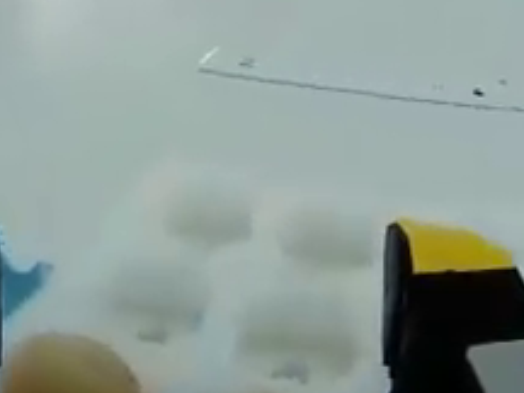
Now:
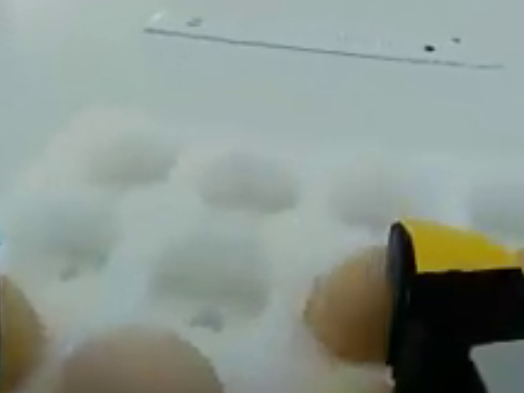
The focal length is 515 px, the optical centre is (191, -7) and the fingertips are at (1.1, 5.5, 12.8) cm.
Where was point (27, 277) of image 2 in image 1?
[111, 333]
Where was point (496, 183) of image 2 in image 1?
out of view
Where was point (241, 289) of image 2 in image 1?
[327, 343]
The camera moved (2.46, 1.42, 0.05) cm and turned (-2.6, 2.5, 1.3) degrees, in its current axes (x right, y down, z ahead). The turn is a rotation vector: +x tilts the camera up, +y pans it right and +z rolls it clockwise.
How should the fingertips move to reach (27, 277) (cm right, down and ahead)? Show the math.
In image 1: (111, 333)
Lens distortion: too large to triangulate
Estimated depth ≈ 14.2 cm
Right of the camera ≈ -5.3 cm
Down from the camera ≈ 9.2 cm
From the fingertips = (right, down, depth) - fingertips = (-5.3, 9.2, 14.2) - (1.1, 5.5, 12.8) = (-6.4, 3.7, 1.4) cm
Between the fingers? no
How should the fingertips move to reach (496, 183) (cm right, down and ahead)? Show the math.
In image 1: out of view, so can't triangulate
Estimated depth ≈ 17.2 cm
Right of the camera ≈ 12.4 cm
Down from the camera ≈ 7.7 cm
From the fingertips = (right, down, depth) - fingertips = (12.4, 7.7, 17.2) - (1.1, 5.5, 12.8) = (11.3, 2.2, 4.4) cm
Between the fingers? no
